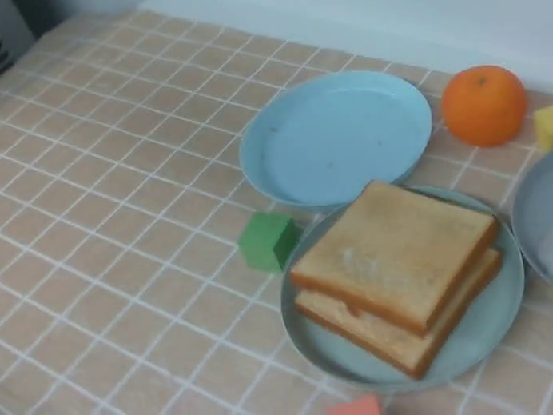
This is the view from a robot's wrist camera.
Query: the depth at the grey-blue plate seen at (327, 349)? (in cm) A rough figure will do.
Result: 54 cm
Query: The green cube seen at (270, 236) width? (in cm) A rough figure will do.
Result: 4 cm
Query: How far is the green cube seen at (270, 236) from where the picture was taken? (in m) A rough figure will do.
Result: 0.59 m
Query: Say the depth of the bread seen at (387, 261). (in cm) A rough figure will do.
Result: 53 cm
